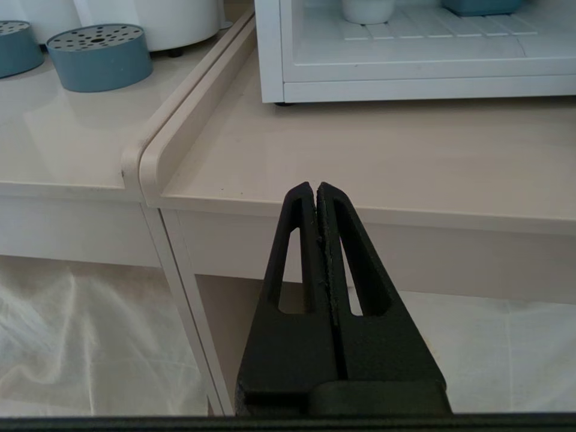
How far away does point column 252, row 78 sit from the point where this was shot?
~47.3 cm.
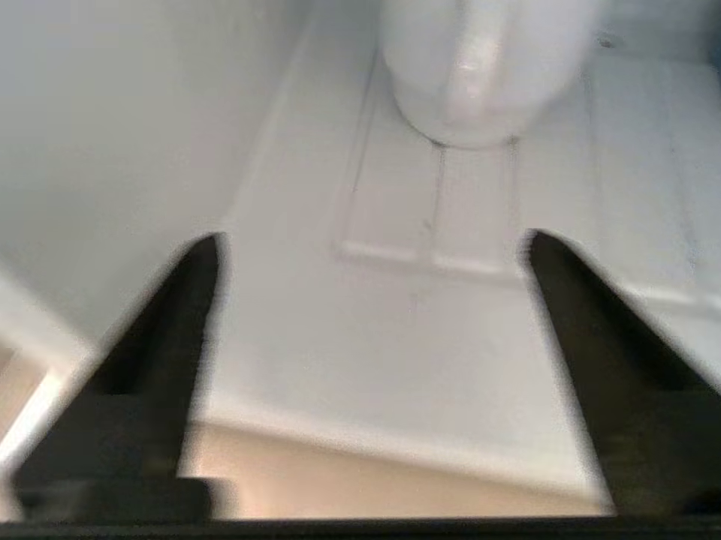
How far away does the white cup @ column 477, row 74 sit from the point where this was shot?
~15.9 cm.
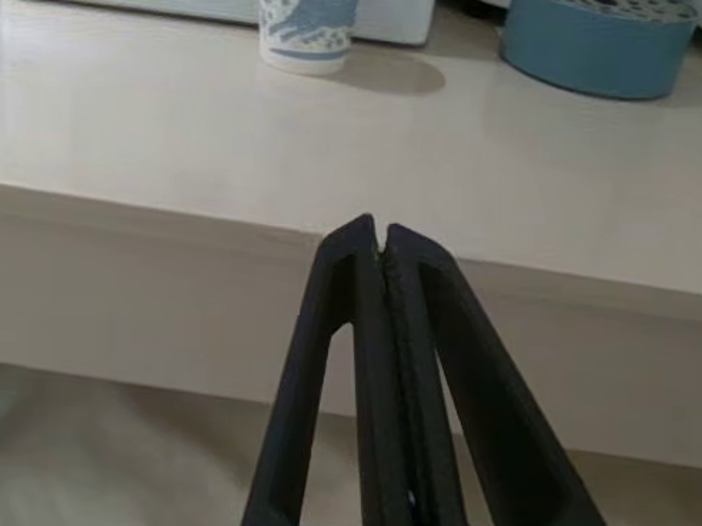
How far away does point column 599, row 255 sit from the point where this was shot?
~42.0 cm.
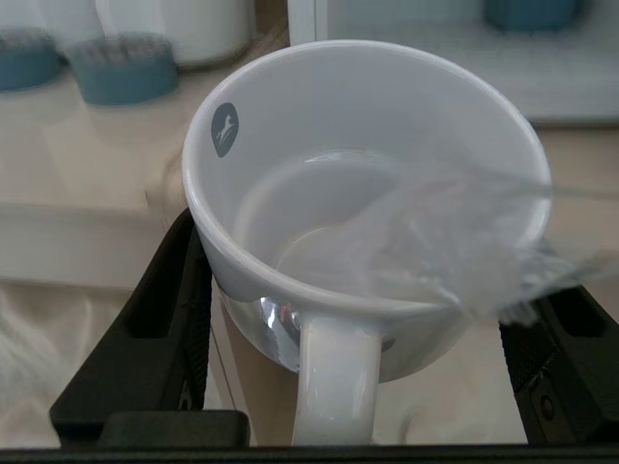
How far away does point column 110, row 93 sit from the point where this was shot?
~47.5 cm.
